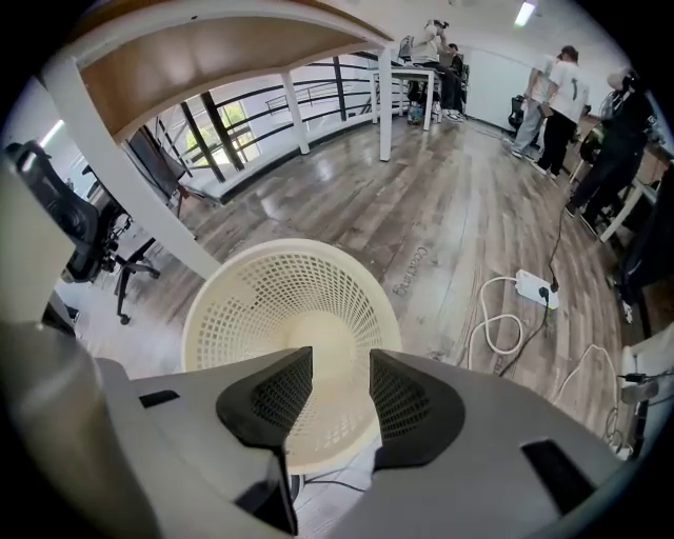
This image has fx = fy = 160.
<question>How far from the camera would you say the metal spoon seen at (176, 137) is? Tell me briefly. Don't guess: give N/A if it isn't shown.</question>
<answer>N/A</answer>
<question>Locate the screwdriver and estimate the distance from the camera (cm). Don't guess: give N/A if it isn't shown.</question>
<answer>N/A</answer>
